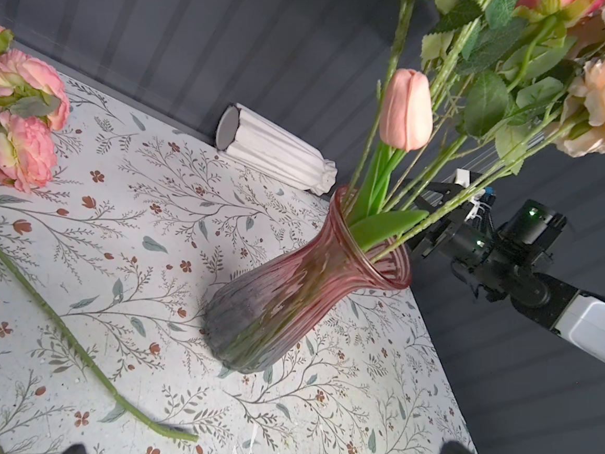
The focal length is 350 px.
i need the depth for the vase seen at (271,305)
Use cm. Tell me briefly.
34.0 cm or so.

Where along the depth axis is the pink tulip seen at (407,112), counting from the camera? Use cm. Tell me briefly.
Depth: 21.9 cm.

How far from the camera would you say the pink bloom seen at (20,144) is? Use cm. Tell me briefly.
Roughly 32.1 cm.

What's the minimum gripper opening that fits around the pink tulip seen at (407,112)? Use cm. Tell me briefly.
About 3.1 cm, judging by the image.

